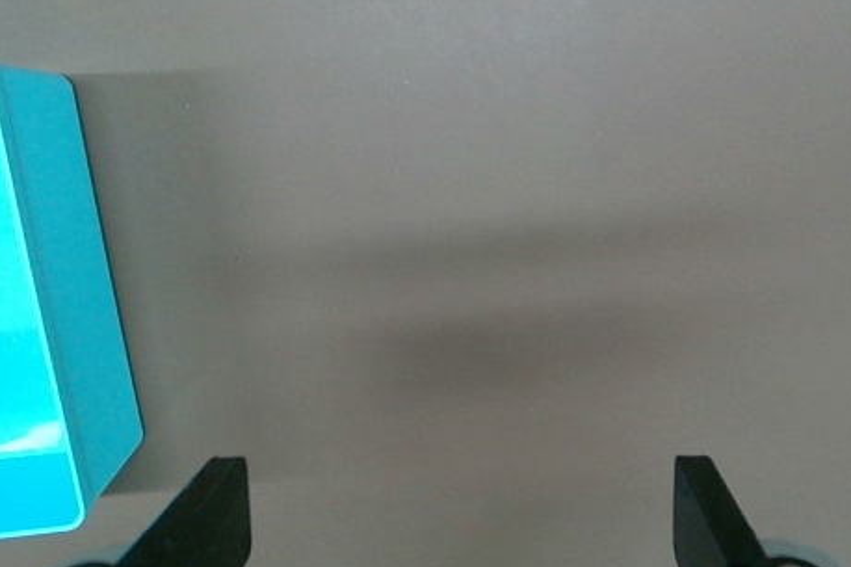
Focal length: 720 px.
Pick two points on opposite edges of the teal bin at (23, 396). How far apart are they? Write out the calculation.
True size ≈ 32.1 cm
Opposite edges: (26, 71), (26, 534)
Size in pixels = 534 - 71 = 463 px
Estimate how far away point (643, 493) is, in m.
0.595
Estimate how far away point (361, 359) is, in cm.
57.6
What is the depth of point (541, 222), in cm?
55.8
